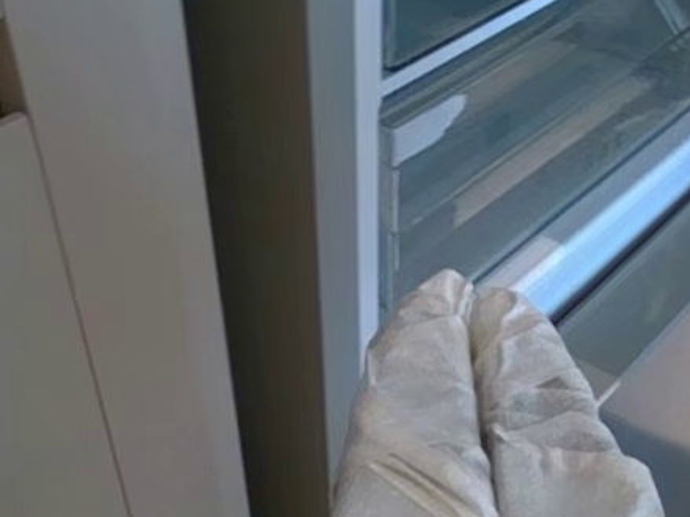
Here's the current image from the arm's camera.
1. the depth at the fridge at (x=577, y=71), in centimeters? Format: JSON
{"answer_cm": 60.5}
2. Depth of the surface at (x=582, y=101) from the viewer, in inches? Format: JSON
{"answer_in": 24.5}
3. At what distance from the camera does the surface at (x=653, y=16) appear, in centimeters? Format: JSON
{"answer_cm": 64.6}
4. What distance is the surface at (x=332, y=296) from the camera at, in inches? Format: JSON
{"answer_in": 17.5}
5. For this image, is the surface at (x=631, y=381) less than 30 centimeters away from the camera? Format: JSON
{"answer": false}
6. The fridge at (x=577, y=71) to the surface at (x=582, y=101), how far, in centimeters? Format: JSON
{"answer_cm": 2.4}
